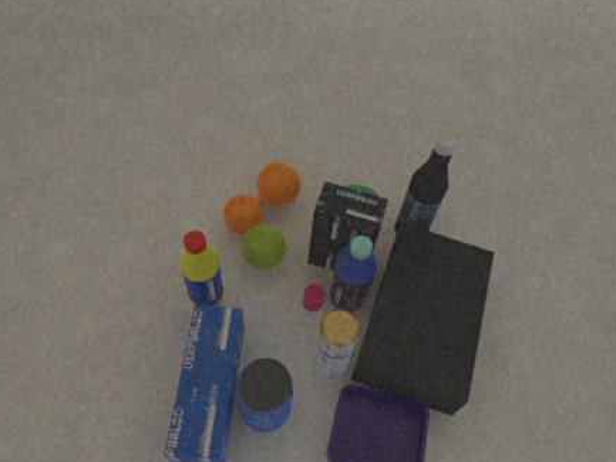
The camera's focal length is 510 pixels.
> Tell me the distance from the viewpoint to the spot at pixel (x=289, y=383). Report lengths in cm. Digits only.
64.1
> How far is the box @ (x=206, y=388) from me, looking through this camera, in cm? Digits only.
67.6
> Is the bottle @ (x=201, y=270) at less than 100 cm from the camera? Answer yes or no.
Yes
> From this vantage point, how far off is the spot at pixel (x=451, y=324), in cm? Digits only.
74.0
